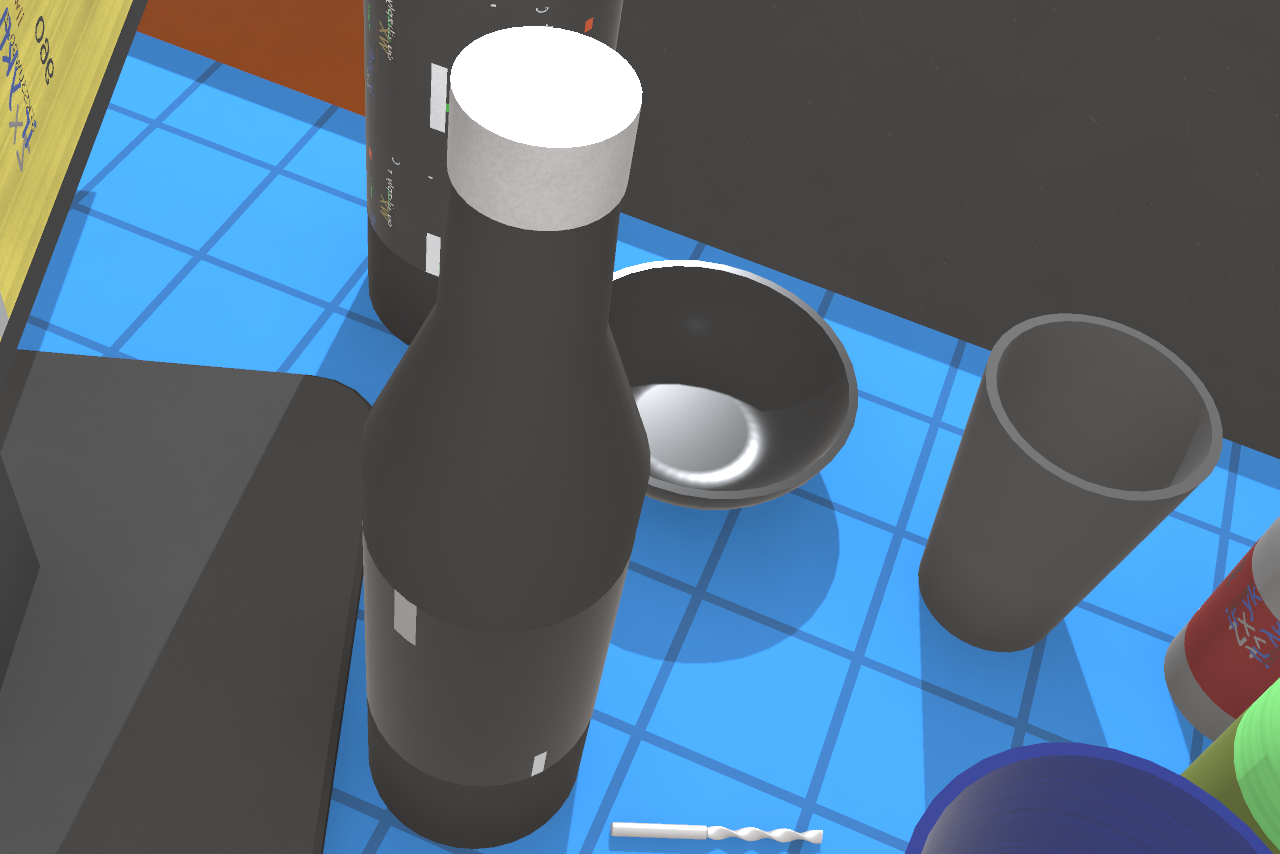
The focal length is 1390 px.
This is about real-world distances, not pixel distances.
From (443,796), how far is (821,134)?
614mm

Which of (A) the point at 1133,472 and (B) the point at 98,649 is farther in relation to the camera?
(A) the point at 1133,472

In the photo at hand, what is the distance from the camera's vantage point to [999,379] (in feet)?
1.32

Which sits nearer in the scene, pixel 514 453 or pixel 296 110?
pixel 514 453

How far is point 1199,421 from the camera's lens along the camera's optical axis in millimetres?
387

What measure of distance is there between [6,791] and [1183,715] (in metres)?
0.34

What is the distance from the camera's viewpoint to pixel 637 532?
44.9 cm

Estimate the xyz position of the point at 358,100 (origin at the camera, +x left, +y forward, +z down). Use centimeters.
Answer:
(36.5, 180.4, -42.4)

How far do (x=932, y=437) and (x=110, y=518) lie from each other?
27.4 centimetres

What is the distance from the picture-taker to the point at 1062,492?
0.36m

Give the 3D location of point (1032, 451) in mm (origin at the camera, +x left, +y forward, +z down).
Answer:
(-103, 365, 6)

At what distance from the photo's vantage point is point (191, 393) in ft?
1.46

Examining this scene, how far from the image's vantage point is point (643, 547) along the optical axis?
445 mm

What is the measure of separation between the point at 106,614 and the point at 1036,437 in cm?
28.1

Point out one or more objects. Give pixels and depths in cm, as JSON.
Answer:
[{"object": "bottle", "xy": [506, 454], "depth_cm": 25.6}, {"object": "cup", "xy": [1045, 517], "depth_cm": 37.5}]

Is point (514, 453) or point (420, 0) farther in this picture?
point (420, 0)

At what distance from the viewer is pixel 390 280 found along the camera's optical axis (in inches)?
18.42

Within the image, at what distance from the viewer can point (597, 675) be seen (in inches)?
13.19
